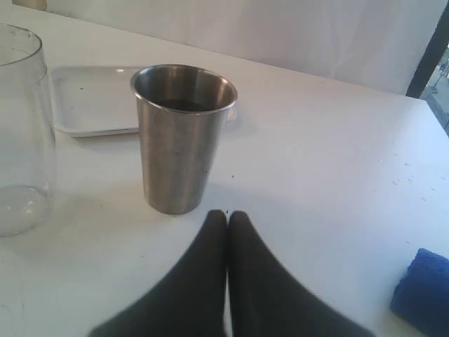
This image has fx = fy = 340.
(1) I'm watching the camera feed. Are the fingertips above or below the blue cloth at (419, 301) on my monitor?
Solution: Above.
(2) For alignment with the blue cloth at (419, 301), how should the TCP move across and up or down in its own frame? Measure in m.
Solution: Right by 0.155 meters / down by 0.133 meters.
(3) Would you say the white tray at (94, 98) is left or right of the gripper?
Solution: Left.
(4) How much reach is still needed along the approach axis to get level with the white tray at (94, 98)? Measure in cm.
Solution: About 39.8 centimeters.
